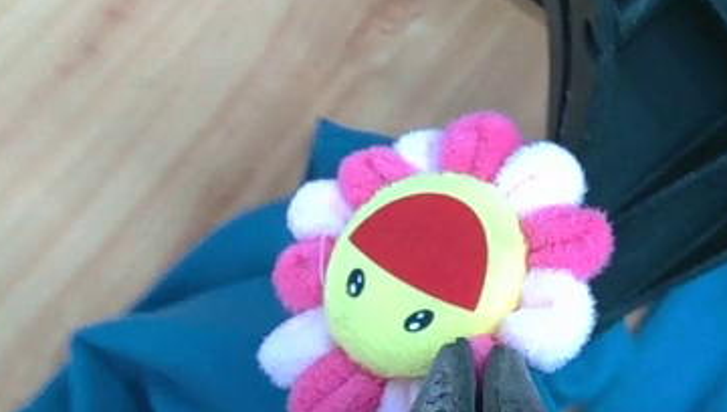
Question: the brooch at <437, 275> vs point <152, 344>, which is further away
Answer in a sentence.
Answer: Given the brooch at <437, 275> and point <152, 344>, the farther one from the lens is point <152, 344>.

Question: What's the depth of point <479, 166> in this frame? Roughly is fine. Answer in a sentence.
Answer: The camera sees point <479, 166> at a depth of 16 centimetres.

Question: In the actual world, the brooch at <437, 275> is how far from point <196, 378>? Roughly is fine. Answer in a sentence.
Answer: A straight line from the brooch at <437, 275> to point <196, 378> would be 11 centimetres long.

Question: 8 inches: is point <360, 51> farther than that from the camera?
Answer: Yep.

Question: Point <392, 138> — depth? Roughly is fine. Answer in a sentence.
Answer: The camera sees point <392, 138> at a depth of 32 centimetres.

